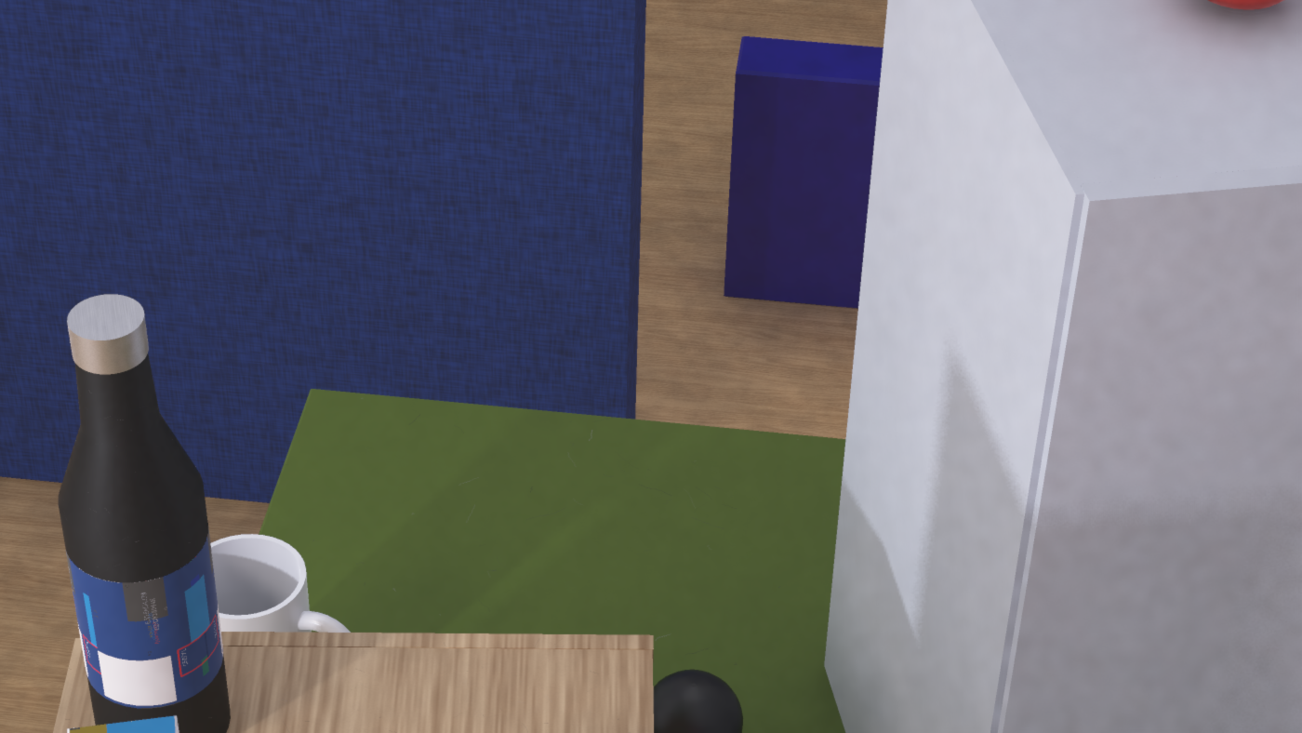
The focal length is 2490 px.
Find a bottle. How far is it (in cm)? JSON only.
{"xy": [138, 537], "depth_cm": 101.7}
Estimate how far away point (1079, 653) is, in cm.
107.9
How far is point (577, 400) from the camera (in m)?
2.767
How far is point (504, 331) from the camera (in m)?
2.718
